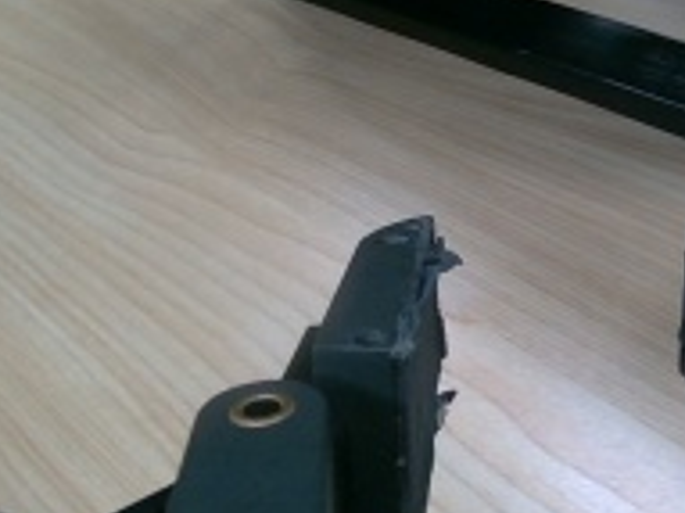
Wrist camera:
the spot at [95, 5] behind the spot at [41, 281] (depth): 0.101 metres
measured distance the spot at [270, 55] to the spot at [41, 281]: 0.121 metres
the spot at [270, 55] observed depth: 0.327 metres
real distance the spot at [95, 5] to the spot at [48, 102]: 0.065 metres
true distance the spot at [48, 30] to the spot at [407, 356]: 0.368 metres
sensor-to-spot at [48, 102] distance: 0.358 metres
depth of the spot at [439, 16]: 0.288 metres
